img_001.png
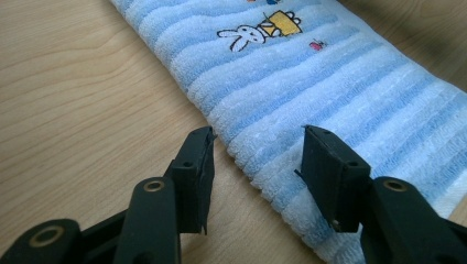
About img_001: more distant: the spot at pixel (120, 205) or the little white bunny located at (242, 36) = little white bunny located at (242, 36)
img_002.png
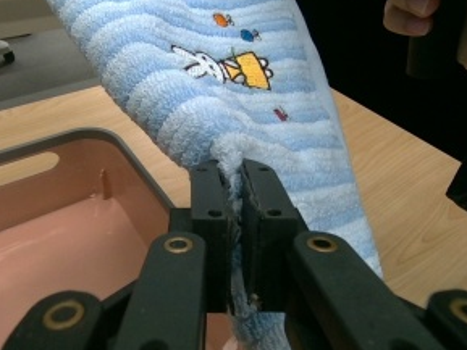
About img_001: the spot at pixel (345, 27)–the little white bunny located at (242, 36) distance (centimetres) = 7.2
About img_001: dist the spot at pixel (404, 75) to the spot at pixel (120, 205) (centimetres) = 16.6
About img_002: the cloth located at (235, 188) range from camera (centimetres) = 10.6
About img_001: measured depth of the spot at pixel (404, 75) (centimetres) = 13.7
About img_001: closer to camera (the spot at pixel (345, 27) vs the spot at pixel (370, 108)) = spot at pixel (370, 108)
